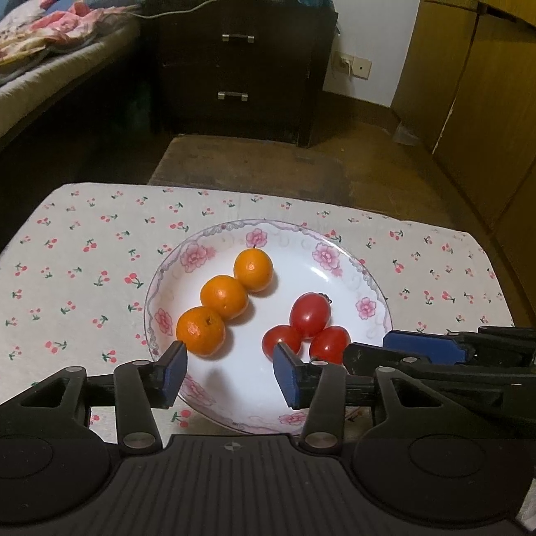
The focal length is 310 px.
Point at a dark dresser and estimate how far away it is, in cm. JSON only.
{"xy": [243, 67], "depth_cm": 77.7}
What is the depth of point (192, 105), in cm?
88.4
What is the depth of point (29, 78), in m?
0.297
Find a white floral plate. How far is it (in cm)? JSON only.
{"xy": [233, 388], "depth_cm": 20.7}
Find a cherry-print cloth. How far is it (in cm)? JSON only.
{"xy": [62, 298], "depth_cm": 24.5}
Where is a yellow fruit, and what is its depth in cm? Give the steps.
Location: (252, 269)
Edges: (239, 254), (269, 284)
Span in the image = √((269 - 239)² + (284 - 254)²) = 42 px
Physical span ≈ 3.4 cm
Distance = focal length × physical span / span in the image = 310 × 3.4 / 42 = 25.1 cm
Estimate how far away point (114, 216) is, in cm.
31.7
